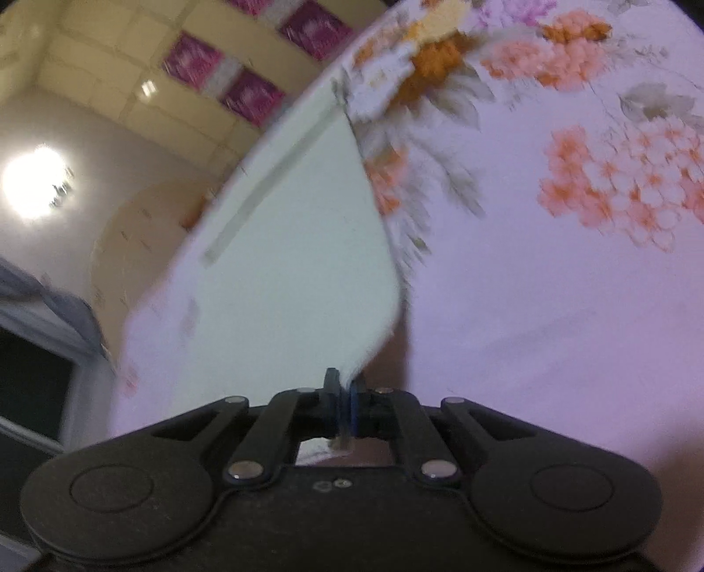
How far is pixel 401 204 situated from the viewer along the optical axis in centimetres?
21.3

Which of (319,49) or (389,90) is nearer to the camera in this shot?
(389,90)

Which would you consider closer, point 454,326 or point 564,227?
point 564,227

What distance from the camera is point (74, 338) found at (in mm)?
1250

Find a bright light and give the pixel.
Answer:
(34, 185)

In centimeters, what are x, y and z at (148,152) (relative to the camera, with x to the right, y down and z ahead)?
(-169.7, -129.0, 227.8)

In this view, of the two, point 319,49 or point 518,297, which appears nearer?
point 518,297

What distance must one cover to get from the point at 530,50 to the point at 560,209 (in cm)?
14.4

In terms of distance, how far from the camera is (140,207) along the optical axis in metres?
1.902

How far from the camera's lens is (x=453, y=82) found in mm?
209

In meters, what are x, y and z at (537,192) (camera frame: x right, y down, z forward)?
(0.094, -0.053, 0.133)

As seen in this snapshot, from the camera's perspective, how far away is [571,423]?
93 millimetres

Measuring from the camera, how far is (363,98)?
0.333 m

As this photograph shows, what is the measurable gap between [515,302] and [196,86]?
297.6cm

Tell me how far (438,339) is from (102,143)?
2.983m

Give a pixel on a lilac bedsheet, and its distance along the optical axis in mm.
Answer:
(549, 286), 117 mm

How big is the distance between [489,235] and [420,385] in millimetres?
82

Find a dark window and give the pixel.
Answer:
[31, 387]

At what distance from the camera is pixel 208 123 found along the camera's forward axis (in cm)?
240.5

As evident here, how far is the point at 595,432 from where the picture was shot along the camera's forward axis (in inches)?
3.32
